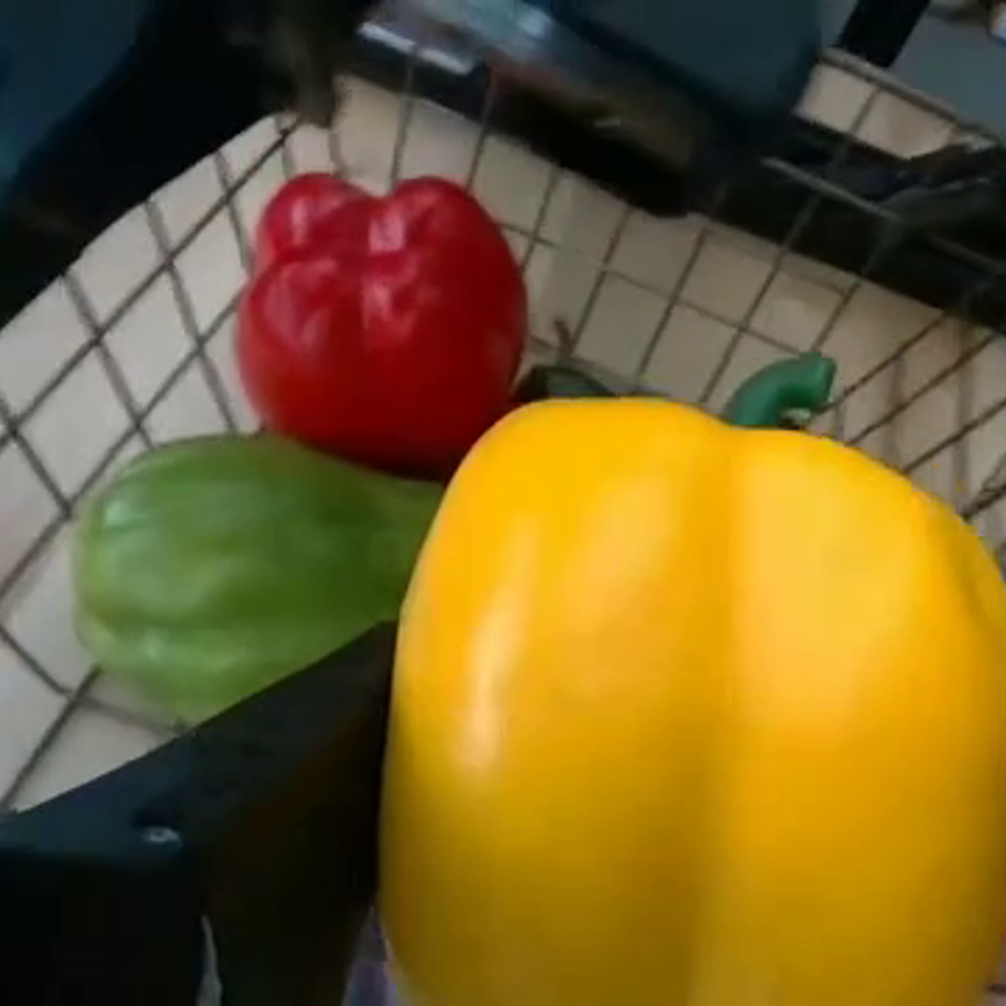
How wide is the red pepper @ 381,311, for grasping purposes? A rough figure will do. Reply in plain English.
Best guess: 68 millimetres.
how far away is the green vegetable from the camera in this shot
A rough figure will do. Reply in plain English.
Looks like 186 millimetres.
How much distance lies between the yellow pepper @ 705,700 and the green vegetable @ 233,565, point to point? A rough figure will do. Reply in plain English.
133 millimetres or so.
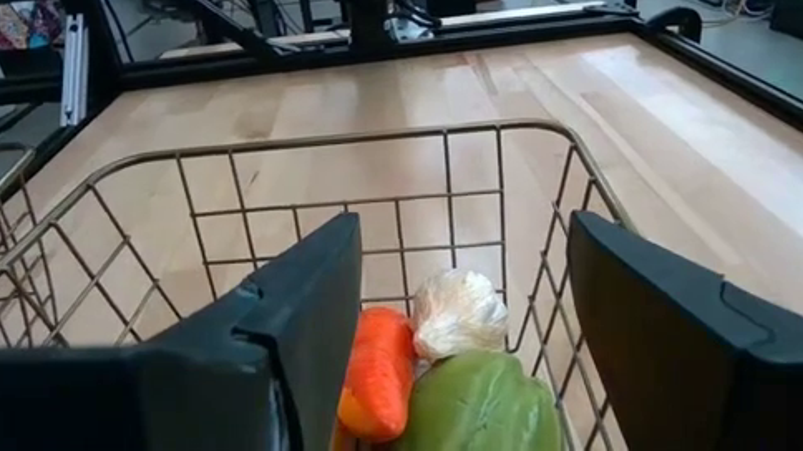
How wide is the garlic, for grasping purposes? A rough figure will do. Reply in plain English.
Best guess: 36 millimetres.
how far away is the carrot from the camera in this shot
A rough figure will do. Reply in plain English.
Looks like 176 millimetres.
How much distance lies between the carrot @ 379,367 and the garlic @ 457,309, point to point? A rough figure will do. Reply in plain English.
37 millimetres or so.
